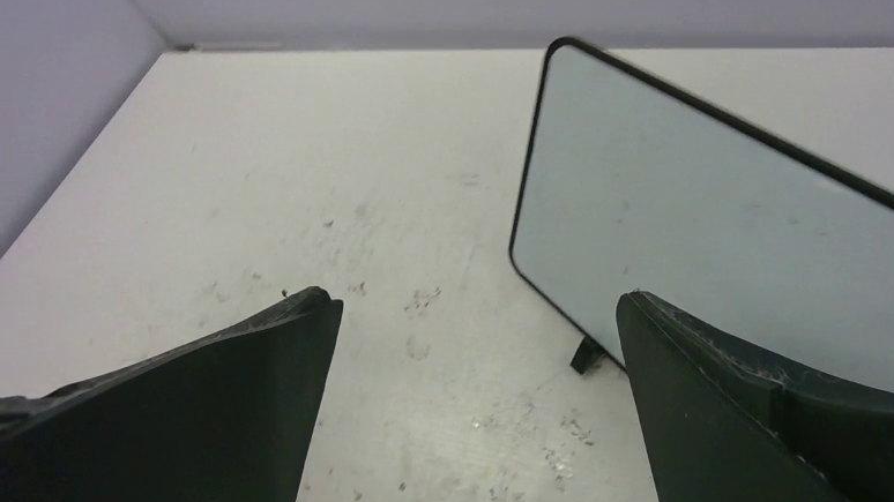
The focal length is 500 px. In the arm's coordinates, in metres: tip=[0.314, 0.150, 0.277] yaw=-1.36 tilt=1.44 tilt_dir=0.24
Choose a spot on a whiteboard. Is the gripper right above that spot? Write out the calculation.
Whiteboard: pixel (675, 208)
Where the gripper would land: (563, 451)
Offset right in the picture ≈ 0.087 m
Offset up in the picture ≈ 0.106 m
Picture right, in the arm's axes = (cos(yaw), sin(yaw)) = (cos(-1.36), sin(-1.36)) = (0.209, -0.978)
Picture up, in the arm's axes = (-sin(yaw), cos(yaw)) = (0.978, 0.209)
Move = offset right * picture right + offset up * picture up = 0.087 * (0.209, -0.978) + 0.106 * (0.978, 0.209) = (0.122, -0.063) m
Target = tip + move = (0.314, 0.150) + (0.122, -0.063) = (0.436, 0.087) m
Distance to move = sqrt(0.122^2 + (-0.063)^2) = 0.137 m
Lined up (within 0.02 m)? 0.137 >= 0.02, so no
